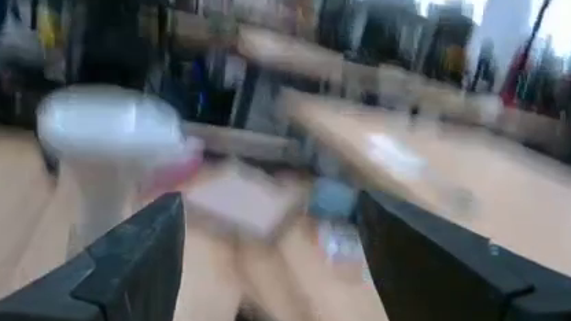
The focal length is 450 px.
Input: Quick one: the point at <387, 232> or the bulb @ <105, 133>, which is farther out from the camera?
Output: The bulb @ <105, 133>.
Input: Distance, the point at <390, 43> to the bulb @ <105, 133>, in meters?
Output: 3.523 m.
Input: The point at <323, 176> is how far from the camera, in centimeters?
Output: 81.1 cm.
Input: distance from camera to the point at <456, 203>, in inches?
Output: 30.7 in.
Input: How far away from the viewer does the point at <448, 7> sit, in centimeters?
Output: 356.0 cm.
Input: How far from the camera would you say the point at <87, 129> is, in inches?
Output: 10.2 in.
